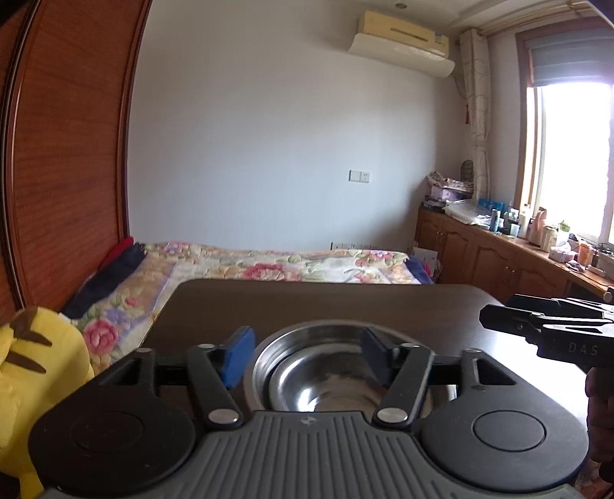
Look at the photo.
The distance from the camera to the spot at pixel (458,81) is one hundred ninety-five centimetres.
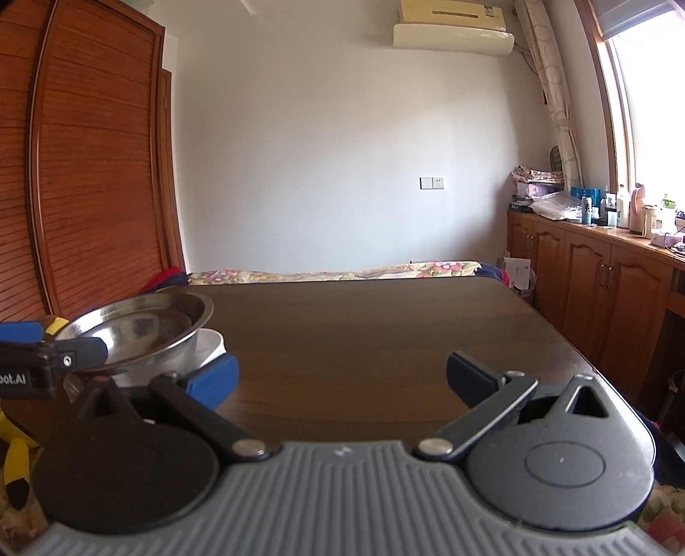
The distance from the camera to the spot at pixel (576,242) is one hundred twenty-nine centimetres.
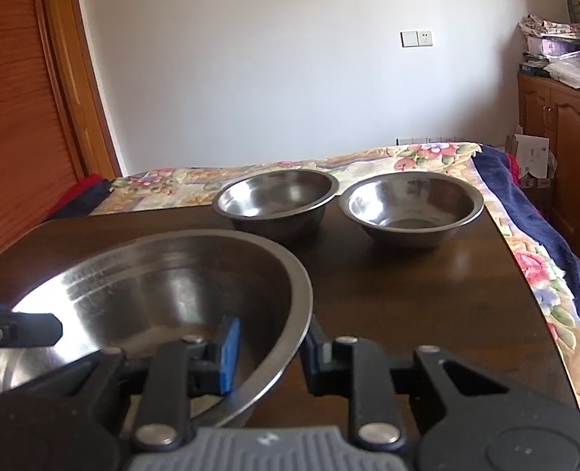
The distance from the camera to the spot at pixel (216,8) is one hundred eighty-three centimetres.
